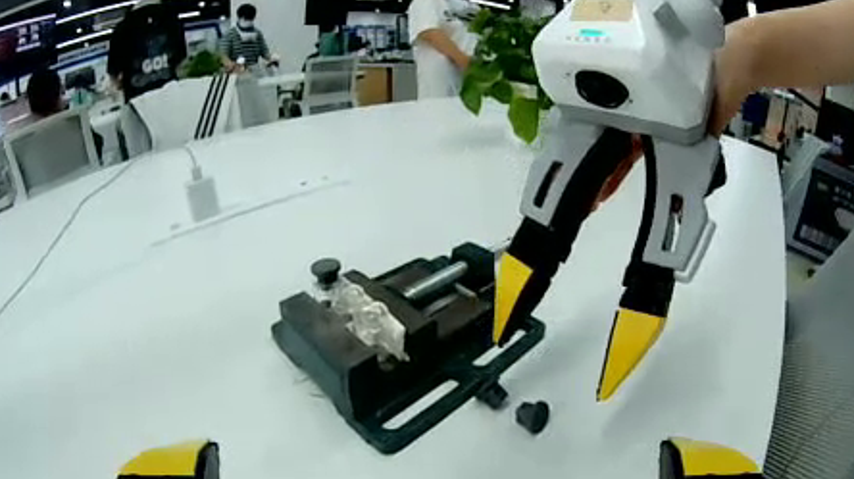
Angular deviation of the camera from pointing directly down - 63°
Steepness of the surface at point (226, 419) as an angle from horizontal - 0°
